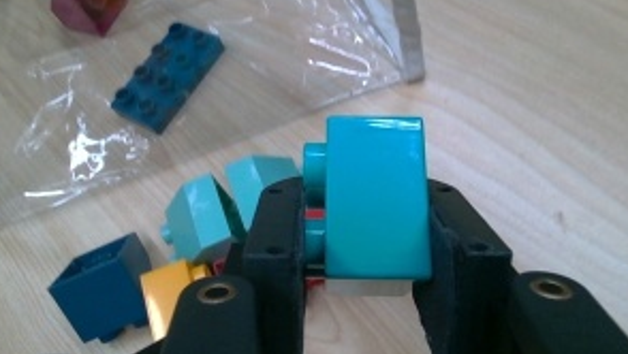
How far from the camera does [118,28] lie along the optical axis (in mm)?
284

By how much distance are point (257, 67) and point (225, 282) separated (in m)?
0.200

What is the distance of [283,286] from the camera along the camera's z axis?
0.246ft

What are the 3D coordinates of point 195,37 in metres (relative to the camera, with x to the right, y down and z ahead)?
(-0.065, -0.077, 0.257)

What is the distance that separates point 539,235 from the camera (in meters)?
0.197

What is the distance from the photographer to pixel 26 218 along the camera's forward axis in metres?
0.237

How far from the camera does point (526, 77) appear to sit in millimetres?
229

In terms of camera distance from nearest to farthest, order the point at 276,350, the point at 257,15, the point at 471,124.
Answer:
the point at 276,350 → the point at 471,124 → the point at 257,15

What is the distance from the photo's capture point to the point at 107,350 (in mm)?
203

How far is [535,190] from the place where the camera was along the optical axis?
205mm

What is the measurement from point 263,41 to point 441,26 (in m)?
0.098

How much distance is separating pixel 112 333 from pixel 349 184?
0.153m

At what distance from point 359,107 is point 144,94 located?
0.375ft

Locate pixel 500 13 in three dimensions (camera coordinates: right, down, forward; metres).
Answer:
(0.100, -0.088, 0.248)

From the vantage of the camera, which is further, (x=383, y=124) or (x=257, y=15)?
(x=257, y=15)

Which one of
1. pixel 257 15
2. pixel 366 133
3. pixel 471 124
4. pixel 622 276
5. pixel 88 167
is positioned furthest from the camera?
pixel 257 15

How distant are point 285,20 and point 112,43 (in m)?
0.106

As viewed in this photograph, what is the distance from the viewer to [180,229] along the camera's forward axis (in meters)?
0.198

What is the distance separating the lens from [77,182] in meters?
0.242

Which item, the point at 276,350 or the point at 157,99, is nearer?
the point at 276,350

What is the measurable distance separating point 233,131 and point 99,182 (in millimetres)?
74

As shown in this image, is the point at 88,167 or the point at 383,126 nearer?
the point at 383,126

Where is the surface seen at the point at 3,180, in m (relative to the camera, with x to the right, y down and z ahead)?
(-0.167, 0.002, 0.249)
